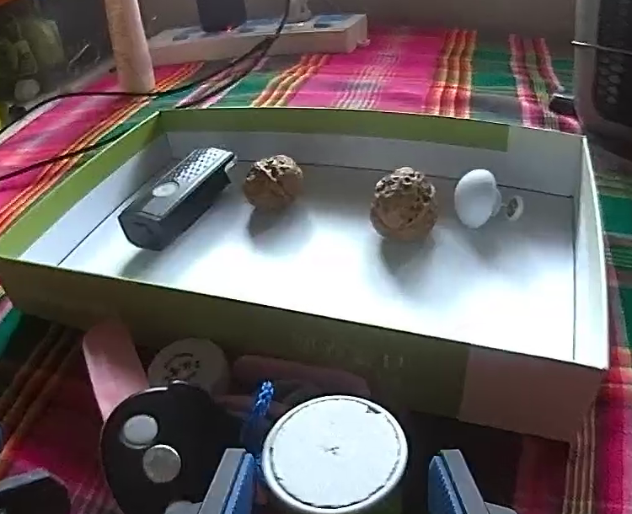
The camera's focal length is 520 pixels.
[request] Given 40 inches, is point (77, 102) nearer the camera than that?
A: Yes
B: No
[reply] A: Yes
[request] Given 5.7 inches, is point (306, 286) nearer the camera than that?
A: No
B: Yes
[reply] A: No
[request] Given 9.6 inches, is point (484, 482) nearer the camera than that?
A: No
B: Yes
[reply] B: Yes
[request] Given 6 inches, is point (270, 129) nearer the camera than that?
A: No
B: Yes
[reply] A: No
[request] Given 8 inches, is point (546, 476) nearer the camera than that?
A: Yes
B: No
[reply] A: Yes
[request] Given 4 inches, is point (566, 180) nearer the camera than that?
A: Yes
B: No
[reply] B: No
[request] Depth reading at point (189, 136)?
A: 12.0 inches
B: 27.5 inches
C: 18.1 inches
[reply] A: 12.0 inches
